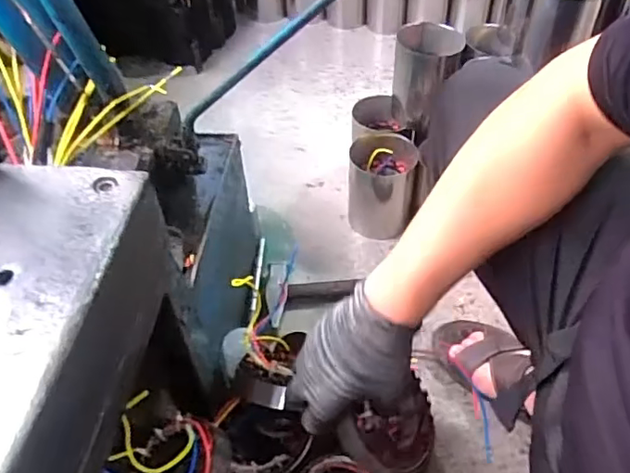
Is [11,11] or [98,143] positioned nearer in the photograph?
[11,11]

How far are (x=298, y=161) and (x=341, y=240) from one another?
0.234 m

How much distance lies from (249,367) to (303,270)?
33.0 centimetres

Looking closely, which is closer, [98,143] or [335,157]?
[98,143]

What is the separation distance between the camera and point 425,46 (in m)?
0.948

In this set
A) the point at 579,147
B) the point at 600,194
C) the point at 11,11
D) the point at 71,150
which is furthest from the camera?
the point at 71,150

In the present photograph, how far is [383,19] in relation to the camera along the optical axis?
1574 millimetres

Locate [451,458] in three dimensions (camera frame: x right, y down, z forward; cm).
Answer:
(18.9, 29.9, 76.7)

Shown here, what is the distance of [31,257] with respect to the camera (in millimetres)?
452

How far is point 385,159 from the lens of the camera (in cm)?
100.8

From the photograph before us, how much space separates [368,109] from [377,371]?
2.279 feet

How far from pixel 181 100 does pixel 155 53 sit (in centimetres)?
13.3

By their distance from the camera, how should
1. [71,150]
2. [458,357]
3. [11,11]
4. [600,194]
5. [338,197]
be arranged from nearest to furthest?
[600,194] < [11,11] < [71,150] < [458,357] < [338,197]

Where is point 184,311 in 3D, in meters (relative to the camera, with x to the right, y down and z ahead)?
(-0.137, 0.079, 0.657)

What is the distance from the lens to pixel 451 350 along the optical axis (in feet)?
2.732

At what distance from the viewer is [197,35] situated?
4.647ft

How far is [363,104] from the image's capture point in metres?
1.080

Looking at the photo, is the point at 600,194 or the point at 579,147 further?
the point at 600,194

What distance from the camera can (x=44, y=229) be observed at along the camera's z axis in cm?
47.0

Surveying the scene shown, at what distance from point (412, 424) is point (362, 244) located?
1.470ft

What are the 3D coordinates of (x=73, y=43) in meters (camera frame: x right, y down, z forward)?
(-0.236, -0.195, 0.584)

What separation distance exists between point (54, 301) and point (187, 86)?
1086 millimetres

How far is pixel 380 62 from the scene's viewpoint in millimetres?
1446
